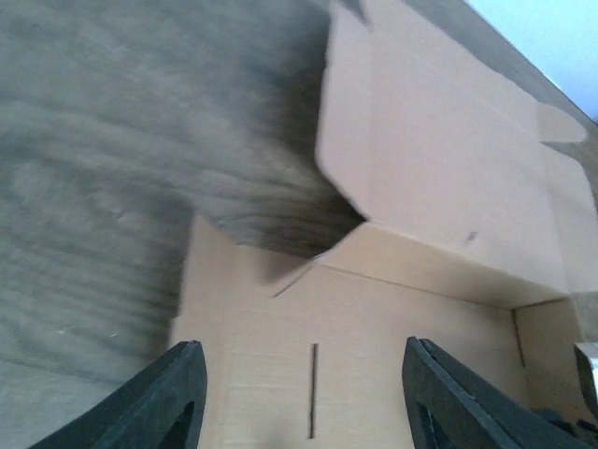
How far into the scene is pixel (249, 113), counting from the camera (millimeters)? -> Approximately 279mm
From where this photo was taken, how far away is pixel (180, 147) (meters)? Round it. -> Approximately 0.25m
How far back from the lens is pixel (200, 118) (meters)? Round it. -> Approximately 0.26m
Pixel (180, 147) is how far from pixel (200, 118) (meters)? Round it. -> Approximately 0.03m
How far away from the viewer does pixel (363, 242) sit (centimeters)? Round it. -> Approximately 26cm
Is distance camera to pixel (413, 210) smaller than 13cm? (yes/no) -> No
